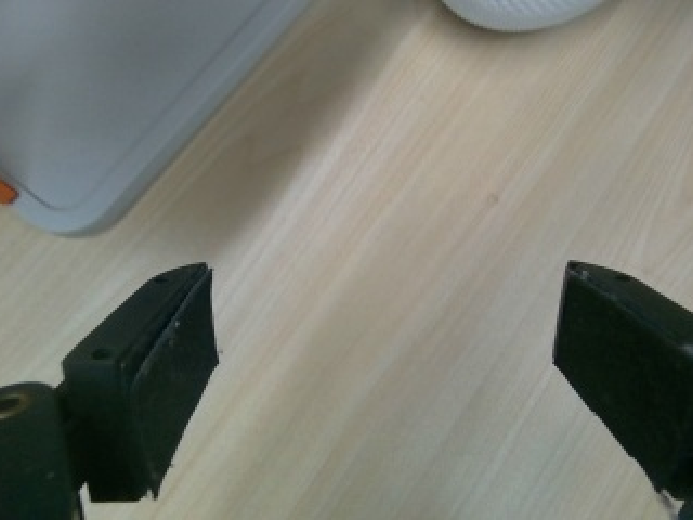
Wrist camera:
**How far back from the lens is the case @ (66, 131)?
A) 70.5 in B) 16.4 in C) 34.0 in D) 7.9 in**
D

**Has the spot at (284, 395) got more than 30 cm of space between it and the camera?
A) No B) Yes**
A

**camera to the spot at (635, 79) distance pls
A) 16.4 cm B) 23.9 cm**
B

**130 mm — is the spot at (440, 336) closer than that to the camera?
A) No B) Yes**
A

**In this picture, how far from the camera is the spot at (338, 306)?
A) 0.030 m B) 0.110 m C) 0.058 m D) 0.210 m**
D

